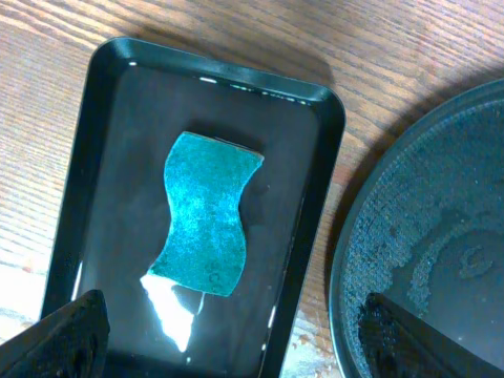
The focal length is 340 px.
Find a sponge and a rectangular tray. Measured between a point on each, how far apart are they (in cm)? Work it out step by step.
Sponge: at (206, 214), depth ≈ 26.1 cm
Rectangular tray: at (106, 158), depth ≈ 28.2 cm
Difference in the image plane ≈ 9.6 cm
Depth difference = 28.2 − 26.1 = 2.1 cm
Total distance = √(difference in the image plane² + depth difference²) = √(9.6² + 2.1²) = 9.8 cm
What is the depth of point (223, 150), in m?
0.257
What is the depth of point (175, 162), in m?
0.260
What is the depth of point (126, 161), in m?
0.284
